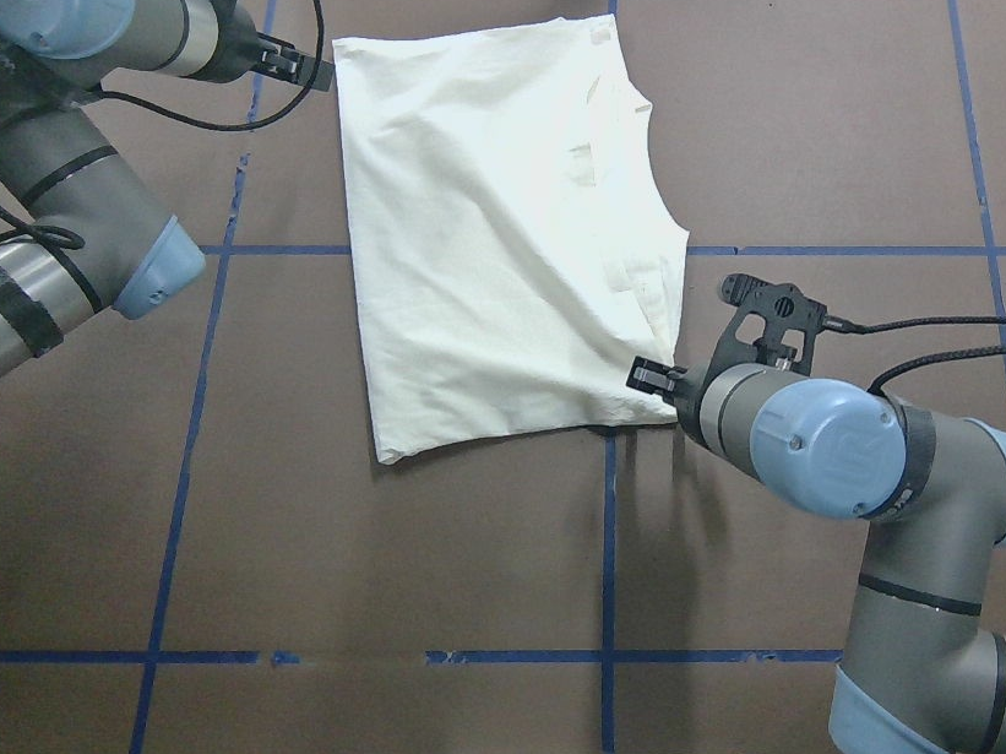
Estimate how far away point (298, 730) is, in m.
0.733
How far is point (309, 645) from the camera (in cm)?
75.9
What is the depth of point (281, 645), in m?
0.757
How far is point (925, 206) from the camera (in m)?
0.928
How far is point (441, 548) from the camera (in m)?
0.788
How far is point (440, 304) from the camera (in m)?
0.853
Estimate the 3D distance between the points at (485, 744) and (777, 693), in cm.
25.5
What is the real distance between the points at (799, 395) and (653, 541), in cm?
34.3
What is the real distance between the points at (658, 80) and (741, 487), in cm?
47.4
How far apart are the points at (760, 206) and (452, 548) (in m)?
0.473
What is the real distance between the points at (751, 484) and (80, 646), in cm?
61.5
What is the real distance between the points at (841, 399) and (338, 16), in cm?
81.3
